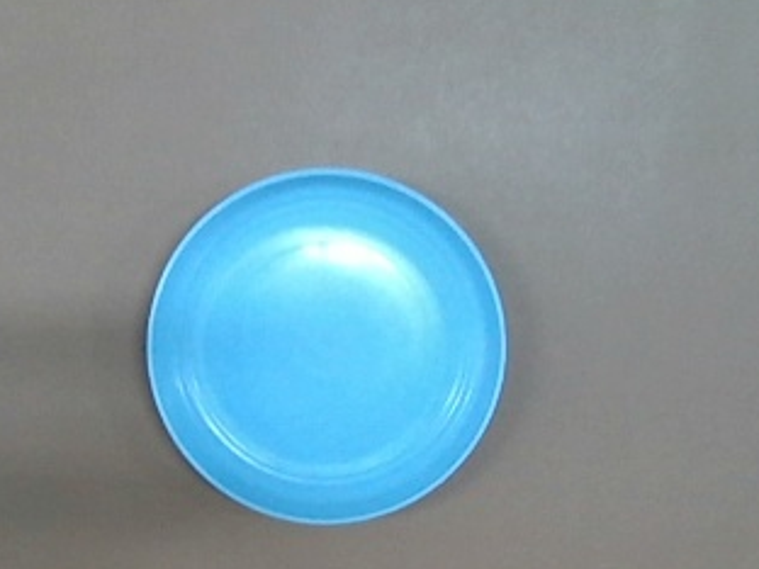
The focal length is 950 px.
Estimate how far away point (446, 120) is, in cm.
51.1
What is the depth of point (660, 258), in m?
0.522
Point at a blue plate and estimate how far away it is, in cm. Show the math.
Location: (324, 317)
Edge pixels: (327, 168), (327, 524)
Size in the image = 524 - 168 = 356 px
Actual size ≈ 19.7 cm
Depth = focal length × actual size / size in the image = 950 × 19.7 / 356 = 52.6 cm
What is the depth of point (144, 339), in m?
0.541
